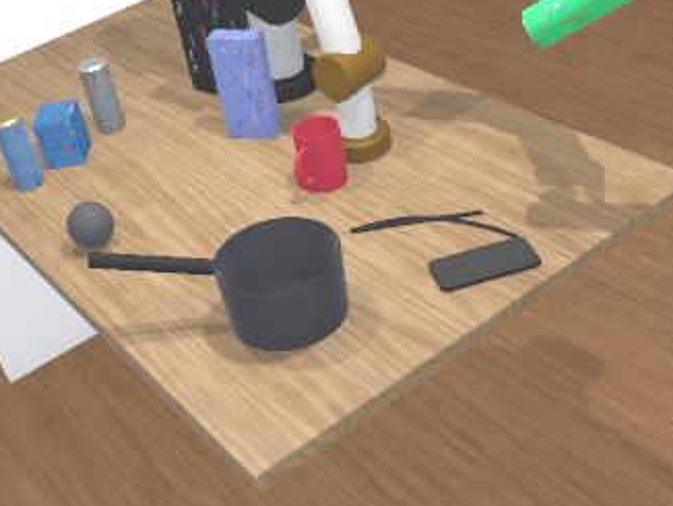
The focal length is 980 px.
distance camera to the phone @ 484,263 (m) ... 1.34
the can @ 581,3 compared to the ball @ 89,224, nearer ... can
the spot at pixel 321,178 observed depth (m) ... 1.53
closest to lens, the spot at pixel 453,222 or the spot at pixel 572,3 ... spot at pixel 572,3
the spot at pixel 73,186 observed depth (m) ... 1.68
the spot at pixel 108,91 camera depth (m) ... 1.77
more distant of the spot at pixel 508,112 / the spot at pixel 473,265 ... spot at pixel 508,112
